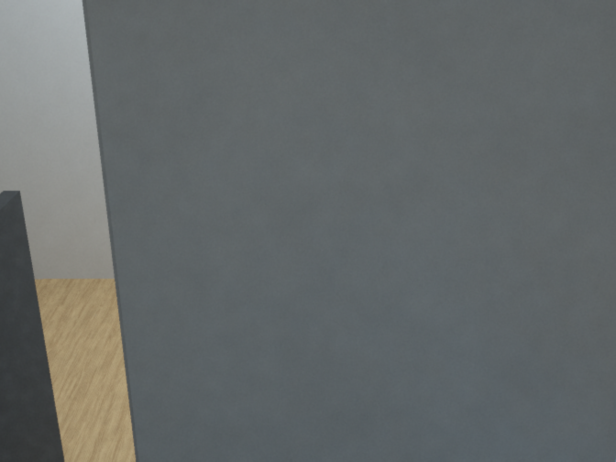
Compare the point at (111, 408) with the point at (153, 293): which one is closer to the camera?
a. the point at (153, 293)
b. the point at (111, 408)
a. the point at (153, 293)
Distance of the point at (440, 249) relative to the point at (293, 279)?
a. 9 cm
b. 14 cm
a. 9 cm
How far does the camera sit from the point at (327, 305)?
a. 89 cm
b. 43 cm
b. 43 cm
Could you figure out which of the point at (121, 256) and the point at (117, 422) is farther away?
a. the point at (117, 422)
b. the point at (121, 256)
a. the point at (117, 422)
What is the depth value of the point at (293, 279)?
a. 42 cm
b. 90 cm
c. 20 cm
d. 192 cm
a. 42 cm
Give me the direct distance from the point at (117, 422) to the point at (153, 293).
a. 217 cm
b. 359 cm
a. 217 cm
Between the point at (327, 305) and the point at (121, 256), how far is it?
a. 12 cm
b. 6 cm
a. 12 cm
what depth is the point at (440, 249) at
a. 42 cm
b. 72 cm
a. 42 cm
